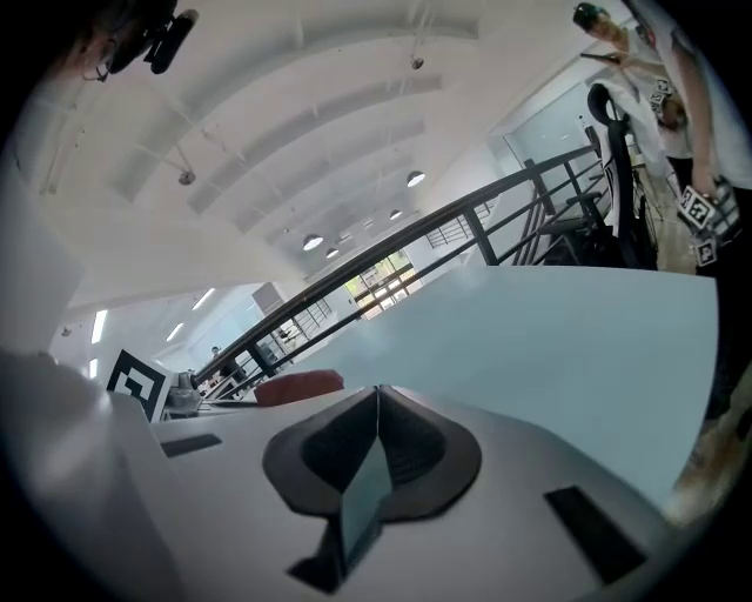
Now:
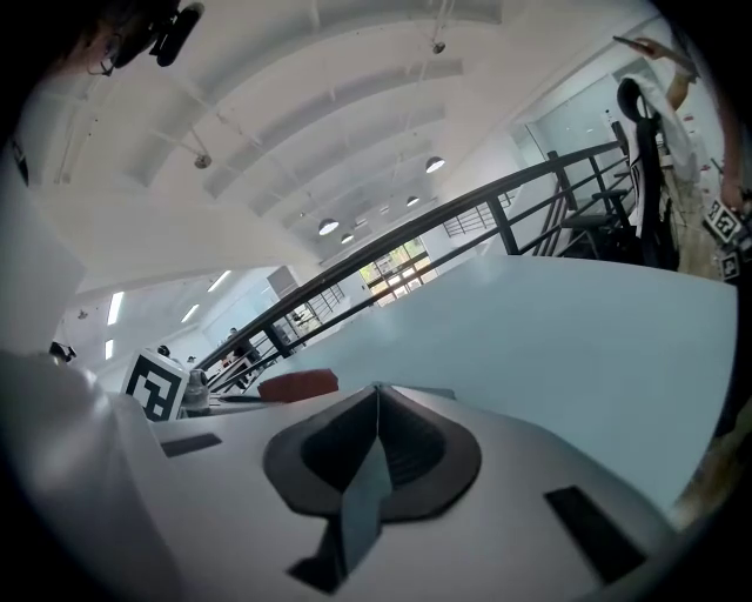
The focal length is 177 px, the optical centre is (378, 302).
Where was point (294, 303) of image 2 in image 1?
[280, 319]
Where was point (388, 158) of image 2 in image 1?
[370, 173]
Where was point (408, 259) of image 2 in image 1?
[393, 271]
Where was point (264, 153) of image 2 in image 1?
[248, 169]
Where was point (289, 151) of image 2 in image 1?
[273, 167]
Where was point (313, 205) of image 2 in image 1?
[297, 220]
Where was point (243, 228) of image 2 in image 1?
[227, 245]
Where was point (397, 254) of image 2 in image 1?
[383, 266]
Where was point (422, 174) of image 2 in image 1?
[404, 188]
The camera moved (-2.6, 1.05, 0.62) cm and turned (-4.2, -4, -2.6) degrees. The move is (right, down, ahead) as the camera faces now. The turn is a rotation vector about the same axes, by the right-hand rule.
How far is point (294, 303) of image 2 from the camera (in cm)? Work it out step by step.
Same point in image 1: (280, 319)
Lens distortion: too large to triangulate
Depth by eye ≈ 87.9 cm
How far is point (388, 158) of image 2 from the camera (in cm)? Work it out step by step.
Same point in image 1: (370, 173)
Lens distortion: too large to triangulate
Depth by eye ≈ 414.0 cm
